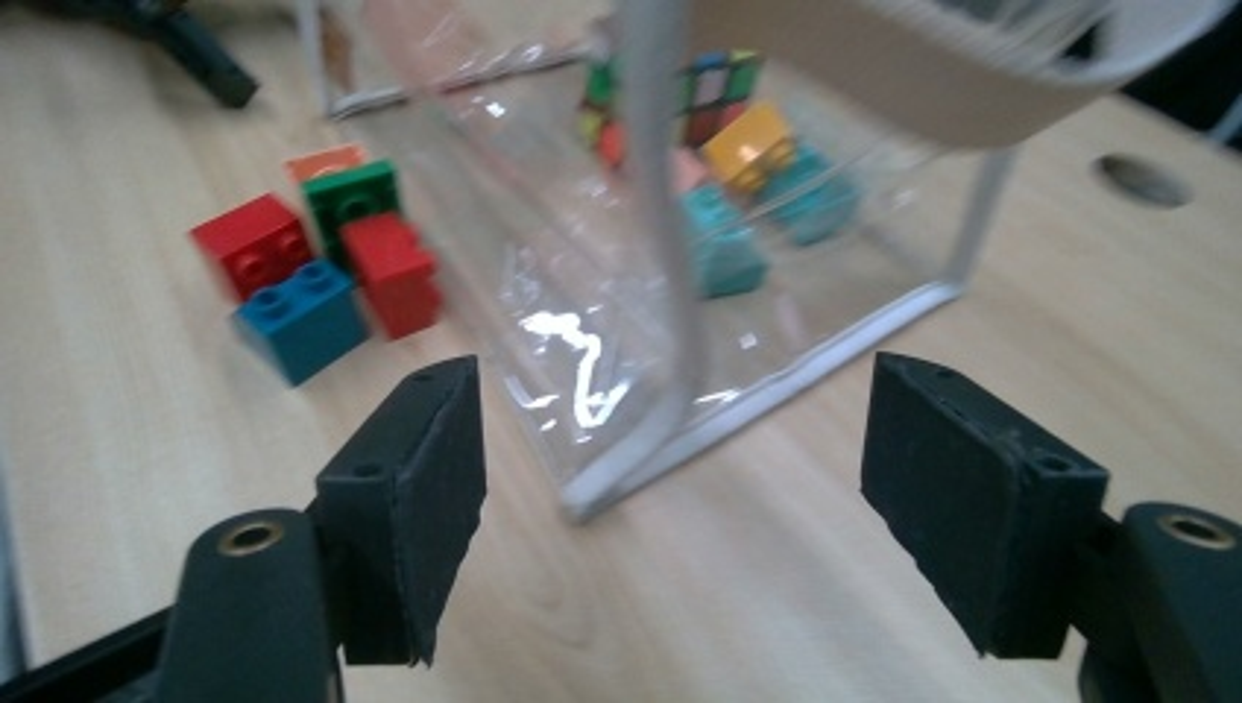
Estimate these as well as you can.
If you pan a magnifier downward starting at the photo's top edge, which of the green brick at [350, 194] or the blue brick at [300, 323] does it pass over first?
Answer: the green brick
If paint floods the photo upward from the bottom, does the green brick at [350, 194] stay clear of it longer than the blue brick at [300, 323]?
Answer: yes
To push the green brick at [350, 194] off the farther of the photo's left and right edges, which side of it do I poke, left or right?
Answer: left
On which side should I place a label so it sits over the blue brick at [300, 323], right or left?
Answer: left
